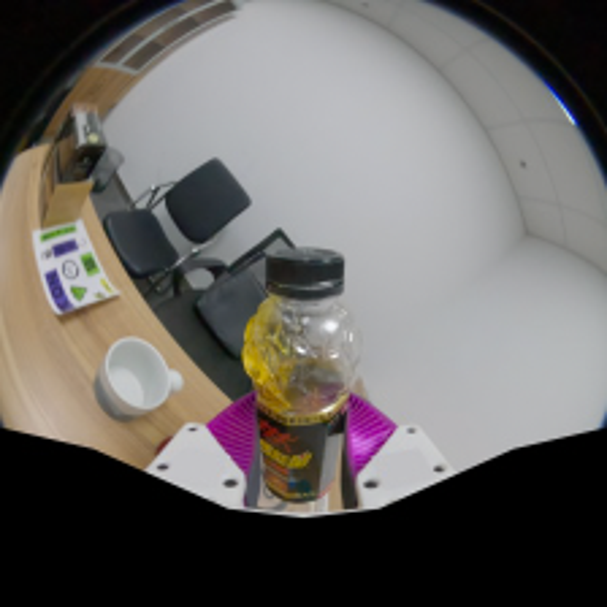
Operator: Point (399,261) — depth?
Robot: It's 142.5 cm away.
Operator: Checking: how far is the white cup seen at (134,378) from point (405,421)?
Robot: Approximately 116.6 cm.
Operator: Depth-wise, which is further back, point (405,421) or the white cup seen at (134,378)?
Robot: Point (405,421) is the farther one.
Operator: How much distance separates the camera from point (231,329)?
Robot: About 94.3 cm.
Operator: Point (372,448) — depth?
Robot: The camera is 8.1 cm from point (372,448).
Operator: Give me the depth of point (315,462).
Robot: Approximately 10.9 cm.
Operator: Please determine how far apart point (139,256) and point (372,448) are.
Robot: Approximately 108.0 cm.
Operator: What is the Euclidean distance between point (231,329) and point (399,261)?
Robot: approx 109.7 cm
